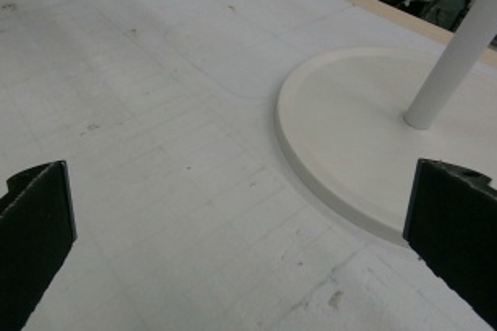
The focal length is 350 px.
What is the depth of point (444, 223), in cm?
8.0
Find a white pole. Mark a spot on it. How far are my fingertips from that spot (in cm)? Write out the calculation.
Where the fingertips would meet: at (228, 179), depth ≈ 11.2 cm
White pole: at (433, 98), depth ≈ 23.6 cm
Forward = object depth − fingertip depth = 23.6 − 11.2 = 12.4 cm
Right of the fingertips ≈ 14.8 cm
Down from the fingertips ≈ -4.7 cm
Straight-line distance = √(forward² + right² + down²) = √(12.4² + 14.8² + (-4.7)²) = 19.9 cm
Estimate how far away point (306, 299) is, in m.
0.18
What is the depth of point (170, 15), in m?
0.39
